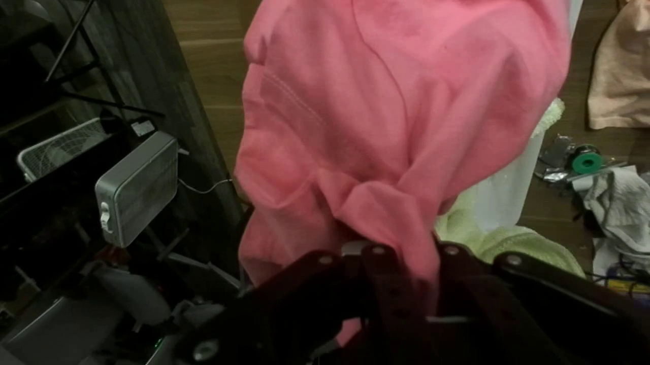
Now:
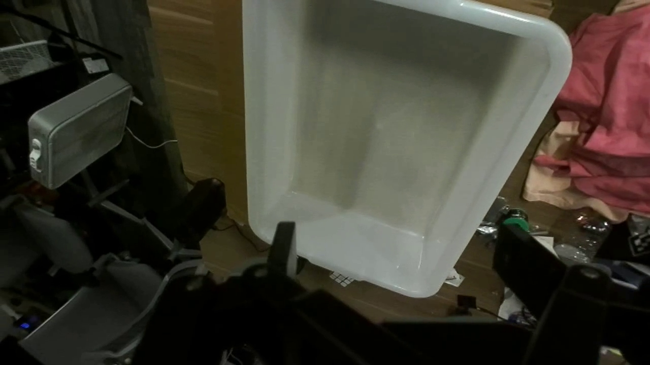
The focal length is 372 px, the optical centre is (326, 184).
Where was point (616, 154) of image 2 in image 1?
out of view
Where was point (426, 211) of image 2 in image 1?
hidden
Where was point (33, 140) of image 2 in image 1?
[101, 203]
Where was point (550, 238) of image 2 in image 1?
[632, 166]
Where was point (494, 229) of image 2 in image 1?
[565, 174]
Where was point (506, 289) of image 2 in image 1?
[594, 239]
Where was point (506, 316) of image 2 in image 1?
[602, 272]
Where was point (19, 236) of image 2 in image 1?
[103, 300]
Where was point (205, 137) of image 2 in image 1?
hidden
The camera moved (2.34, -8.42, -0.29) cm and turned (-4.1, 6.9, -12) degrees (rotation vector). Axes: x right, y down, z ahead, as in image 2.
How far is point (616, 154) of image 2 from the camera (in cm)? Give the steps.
In image 1: out of view, so can't triangulate
Estimated depth ~ 55.9 cm
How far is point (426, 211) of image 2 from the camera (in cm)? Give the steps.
In image 1: hidden, so can't triangulate
Estimated depth ~ 50.6 cm
